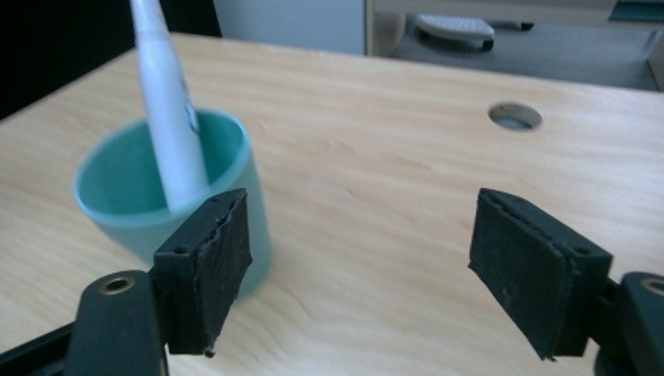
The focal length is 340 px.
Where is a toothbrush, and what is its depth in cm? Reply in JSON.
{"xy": [168, 118], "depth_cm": 17.1}
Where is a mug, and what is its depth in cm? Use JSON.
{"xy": [147, 195], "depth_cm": 21.1}
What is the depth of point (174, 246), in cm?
6.8
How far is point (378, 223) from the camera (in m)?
0.257
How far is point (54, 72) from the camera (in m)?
1.098
